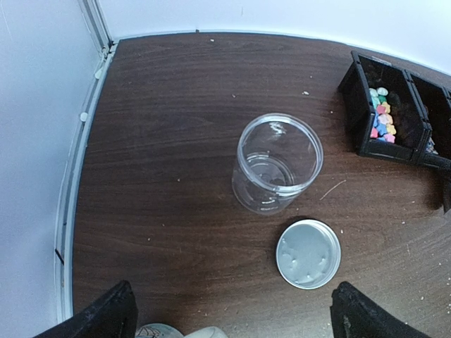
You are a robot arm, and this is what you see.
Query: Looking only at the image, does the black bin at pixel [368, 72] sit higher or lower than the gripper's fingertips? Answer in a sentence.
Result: The black bin at pixel [368, 72] is higher in the image.
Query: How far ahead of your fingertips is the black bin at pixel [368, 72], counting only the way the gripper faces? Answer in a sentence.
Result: Measured along the approach axis, the fingertips are short of the black bin at pixel [368, 72] by 343 mm.
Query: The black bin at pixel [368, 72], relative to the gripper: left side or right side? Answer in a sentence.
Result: Relative to my fingers, the black bin at pixel [368, 72] is on my right.
